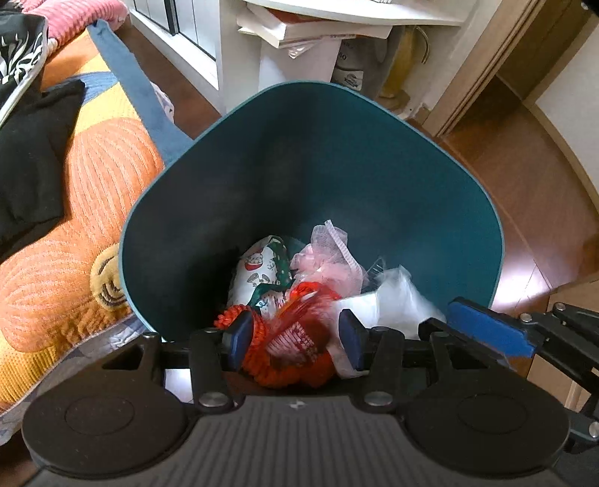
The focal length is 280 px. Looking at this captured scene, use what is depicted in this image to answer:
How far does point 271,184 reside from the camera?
29.2 cm

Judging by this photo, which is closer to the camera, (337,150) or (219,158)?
(219,158)

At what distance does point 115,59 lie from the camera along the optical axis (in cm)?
26.1

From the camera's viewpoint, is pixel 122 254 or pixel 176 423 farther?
pixel 122 254

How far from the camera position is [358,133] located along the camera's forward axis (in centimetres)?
23.0

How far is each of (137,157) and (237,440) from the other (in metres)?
0.255

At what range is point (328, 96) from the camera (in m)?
0.209

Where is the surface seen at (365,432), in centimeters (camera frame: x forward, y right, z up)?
(4.6, 1.4, -3.7)

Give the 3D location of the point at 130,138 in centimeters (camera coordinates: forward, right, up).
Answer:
(22.4, -16.3, 10.9)

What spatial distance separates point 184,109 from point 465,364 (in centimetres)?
90.1

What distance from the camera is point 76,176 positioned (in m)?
0.200

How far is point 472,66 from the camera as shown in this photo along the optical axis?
0.535m

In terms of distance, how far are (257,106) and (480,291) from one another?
0.215 meters

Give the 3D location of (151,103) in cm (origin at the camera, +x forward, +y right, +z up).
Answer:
(25.6, -16.4, 16.4)

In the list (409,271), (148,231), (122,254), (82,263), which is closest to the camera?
(122,254)

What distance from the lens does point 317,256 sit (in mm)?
369

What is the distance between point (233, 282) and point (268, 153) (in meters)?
0.173

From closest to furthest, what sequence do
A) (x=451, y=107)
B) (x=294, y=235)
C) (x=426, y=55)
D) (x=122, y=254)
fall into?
(x=122, y=254) → (x=294, y=235) → (x=426, y=55) → (x=451, y=107)

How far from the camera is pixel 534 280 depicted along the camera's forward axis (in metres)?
0.693

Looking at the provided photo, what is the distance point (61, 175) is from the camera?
0.625 feet

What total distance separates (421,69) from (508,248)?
2.038 ft

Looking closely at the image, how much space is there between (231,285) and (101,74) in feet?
1.115

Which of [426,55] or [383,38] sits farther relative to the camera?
[426,55]
